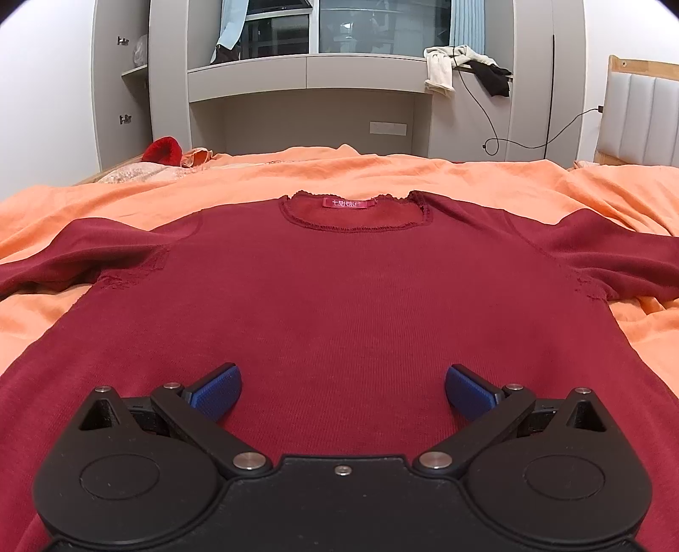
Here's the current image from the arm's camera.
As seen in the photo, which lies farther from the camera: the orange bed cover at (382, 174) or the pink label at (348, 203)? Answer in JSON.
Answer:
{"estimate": "orange bed cover"}
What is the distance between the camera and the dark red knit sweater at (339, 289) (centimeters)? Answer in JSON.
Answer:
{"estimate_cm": 21.2}
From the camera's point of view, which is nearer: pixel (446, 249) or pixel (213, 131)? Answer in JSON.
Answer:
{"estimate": "pixel (446, 249)"}
